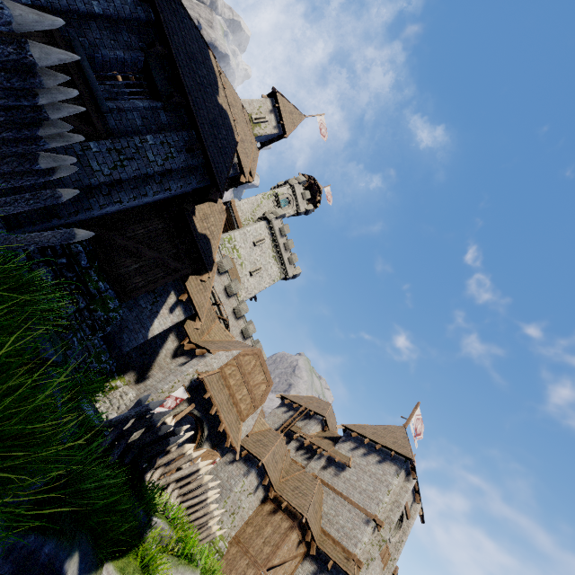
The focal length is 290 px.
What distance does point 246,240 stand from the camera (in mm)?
42344

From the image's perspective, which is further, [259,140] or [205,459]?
[259,140]

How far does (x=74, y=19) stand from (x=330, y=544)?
93.3 ft

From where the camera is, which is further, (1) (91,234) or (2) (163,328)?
(2) (163,328)

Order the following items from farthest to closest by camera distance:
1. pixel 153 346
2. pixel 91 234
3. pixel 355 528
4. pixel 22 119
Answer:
pixel 355 528 > pixel 153 346 > pixel 91 234 > pixel 22 119

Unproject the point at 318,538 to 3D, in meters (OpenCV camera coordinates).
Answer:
(2.16, 17.50, 20.03)

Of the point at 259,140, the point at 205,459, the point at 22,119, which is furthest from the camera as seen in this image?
the point at 259,140

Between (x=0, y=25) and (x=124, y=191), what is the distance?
5.55m

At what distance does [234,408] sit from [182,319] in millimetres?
6845

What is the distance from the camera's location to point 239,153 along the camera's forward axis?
17.0m

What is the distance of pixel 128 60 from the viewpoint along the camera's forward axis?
795 centimetres

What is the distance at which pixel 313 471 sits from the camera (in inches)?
972

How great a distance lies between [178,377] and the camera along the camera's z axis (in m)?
15.7

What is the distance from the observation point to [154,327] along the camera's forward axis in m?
14.6

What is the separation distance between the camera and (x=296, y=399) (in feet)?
109

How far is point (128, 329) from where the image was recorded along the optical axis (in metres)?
13.8

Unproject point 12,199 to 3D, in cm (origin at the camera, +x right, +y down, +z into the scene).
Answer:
(-432, -139, 451)

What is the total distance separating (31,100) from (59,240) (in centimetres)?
265

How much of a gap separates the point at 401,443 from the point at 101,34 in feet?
102

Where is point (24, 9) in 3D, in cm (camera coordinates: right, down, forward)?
(-258, -273, 282)

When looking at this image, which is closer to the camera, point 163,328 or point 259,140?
point 163,328

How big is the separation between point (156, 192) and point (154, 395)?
10863 millimetres

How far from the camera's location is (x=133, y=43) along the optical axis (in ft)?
26.0
